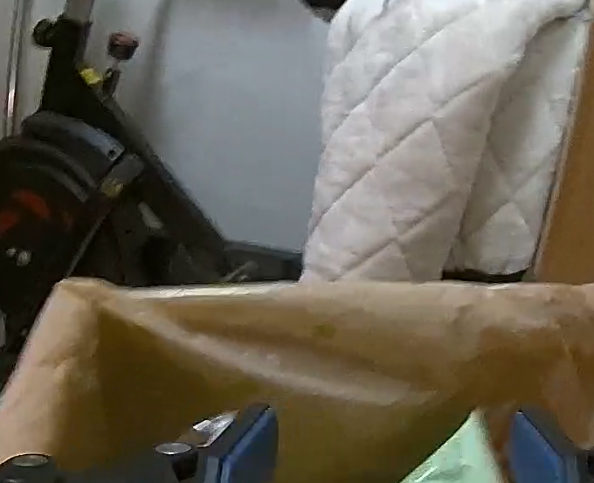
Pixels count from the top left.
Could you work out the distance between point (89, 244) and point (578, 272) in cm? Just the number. 88.3
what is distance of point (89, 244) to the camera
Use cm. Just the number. 116.8
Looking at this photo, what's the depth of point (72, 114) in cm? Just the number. 111.2
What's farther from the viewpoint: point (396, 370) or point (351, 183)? point (351, 183)
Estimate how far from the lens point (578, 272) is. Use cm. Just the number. 57.4
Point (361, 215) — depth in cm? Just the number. 74.7
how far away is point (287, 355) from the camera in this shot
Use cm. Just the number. 29.6
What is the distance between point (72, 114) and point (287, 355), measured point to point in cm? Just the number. 95.3
